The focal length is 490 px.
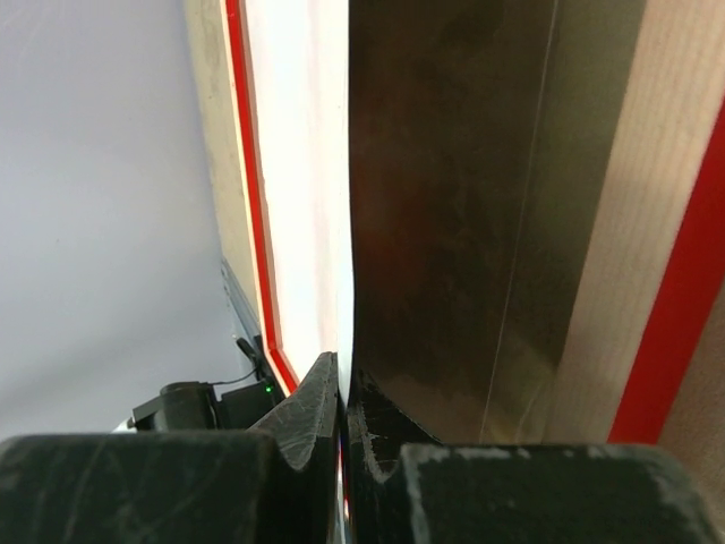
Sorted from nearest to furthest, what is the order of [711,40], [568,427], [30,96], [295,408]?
1. [711,40]
2. [295,408]
3. [568,427]
4. [30,96]

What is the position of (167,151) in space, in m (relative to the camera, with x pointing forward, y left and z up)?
(0.658, 0.265, 0.163)

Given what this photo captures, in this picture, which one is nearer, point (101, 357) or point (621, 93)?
point (621, 93)

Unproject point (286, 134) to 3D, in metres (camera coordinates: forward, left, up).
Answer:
(0.304, 0.048, 0.085)

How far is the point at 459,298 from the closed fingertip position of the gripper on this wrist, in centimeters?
5.6

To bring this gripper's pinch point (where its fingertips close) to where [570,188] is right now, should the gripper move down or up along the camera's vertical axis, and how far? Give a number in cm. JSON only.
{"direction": "up", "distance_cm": 4.9}

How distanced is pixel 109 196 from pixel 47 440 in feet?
2.317

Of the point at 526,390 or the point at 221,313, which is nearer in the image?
the point at 526,390

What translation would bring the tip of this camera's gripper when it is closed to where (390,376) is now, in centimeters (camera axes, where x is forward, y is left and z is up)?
(10.5, -2.0, -2.6)

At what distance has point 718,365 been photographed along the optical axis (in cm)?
9.9

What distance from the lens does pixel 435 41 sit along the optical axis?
160 millimetres

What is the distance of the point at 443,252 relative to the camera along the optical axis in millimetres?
183

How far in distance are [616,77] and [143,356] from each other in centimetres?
80.6

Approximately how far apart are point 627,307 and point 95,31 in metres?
0.662

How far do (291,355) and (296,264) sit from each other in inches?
4.27

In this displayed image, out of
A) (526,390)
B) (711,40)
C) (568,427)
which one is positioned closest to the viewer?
(711,40)

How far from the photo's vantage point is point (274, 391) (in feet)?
1.741

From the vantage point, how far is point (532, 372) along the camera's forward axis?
0.151 metres

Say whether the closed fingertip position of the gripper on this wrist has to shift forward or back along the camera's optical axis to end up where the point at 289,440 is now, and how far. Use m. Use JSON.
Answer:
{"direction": "back", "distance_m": 0.069}

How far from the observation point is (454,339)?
0.188m

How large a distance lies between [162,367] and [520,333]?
0.765 meters

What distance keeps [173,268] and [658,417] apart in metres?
0.717

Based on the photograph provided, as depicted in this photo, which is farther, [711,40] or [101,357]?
[101,357]

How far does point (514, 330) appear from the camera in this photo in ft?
0.508

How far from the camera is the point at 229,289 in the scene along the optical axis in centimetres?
77.4

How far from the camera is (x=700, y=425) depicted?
10.5cm

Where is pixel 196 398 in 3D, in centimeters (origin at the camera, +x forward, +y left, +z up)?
(50.0, 17.2, -13.0)
